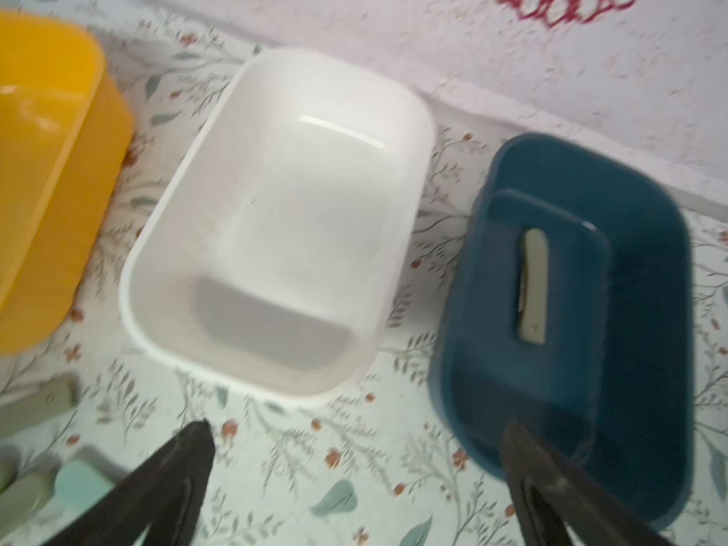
left or right from the fingertips to the white box at [303, 213]	left
gripper line to the white box at [303, 213], vertical (wrist cam)	up 0.4 centimetres
remaining gripper advance to the white box at [303, 213]	20.8 centimetres
